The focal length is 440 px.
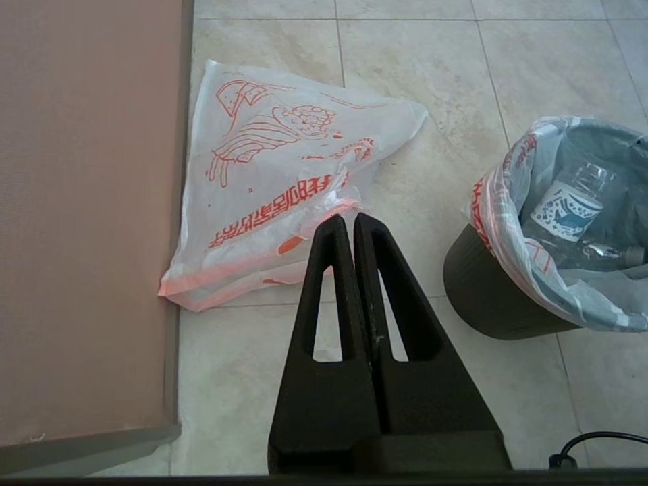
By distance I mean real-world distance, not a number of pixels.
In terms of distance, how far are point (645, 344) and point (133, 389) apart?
783 mm

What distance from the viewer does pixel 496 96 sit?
0.921m

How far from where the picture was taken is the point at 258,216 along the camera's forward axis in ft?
1.653

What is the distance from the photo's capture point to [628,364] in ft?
2.381

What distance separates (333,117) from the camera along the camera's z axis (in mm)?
764

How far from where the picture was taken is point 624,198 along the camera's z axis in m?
0.564

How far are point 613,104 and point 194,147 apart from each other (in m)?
0.858

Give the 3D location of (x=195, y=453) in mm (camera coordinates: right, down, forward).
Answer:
(-176, 287, 596)

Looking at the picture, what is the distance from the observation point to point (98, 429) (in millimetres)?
368

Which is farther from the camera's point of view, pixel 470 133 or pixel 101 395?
pixel 470 133

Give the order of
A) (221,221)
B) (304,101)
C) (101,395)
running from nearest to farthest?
(101,395)
(221,221)
(304,101)

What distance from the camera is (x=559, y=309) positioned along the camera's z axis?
448mm

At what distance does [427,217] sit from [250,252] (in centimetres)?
41.1

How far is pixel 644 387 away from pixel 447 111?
0.588m

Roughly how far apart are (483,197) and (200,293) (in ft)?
1.162

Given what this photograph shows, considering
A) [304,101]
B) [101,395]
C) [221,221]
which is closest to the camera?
[101,395]

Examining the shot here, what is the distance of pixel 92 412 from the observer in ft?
1.184

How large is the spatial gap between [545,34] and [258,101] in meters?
0.711

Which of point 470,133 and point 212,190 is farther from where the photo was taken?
point 470,133

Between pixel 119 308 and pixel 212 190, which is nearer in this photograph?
pixel 119 308

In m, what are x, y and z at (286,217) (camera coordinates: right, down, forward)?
(-0.039, -0.027, 0.461)

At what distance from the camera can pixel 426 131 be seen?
866 mm

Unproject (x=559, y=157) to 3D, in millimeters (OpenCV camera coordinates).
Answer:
(295, -107, 562)
